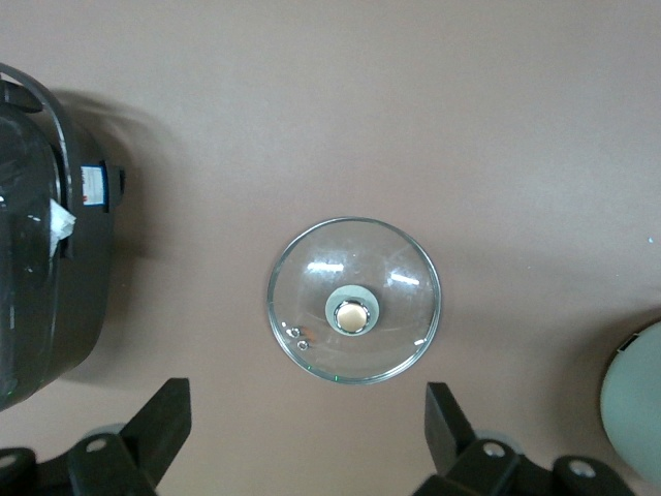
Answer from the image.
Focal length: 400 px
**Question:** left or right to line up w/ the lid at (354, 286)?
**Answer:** right

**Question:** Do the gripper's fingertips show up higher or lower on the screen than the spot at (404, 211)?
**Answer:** lower

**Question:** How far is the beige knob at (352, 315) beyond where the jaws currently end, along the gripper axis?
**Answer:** about 33.8 cm

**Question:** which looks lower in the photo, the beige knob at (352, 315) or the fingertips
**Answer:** the fingertips

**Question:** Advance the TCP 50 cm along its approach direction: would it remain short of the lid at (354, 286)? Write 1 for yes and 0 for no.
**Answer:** 0

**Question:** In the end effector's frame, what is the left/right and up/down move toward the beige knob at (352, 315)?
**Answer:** 3.4 cm to the right; 4.7 cm down

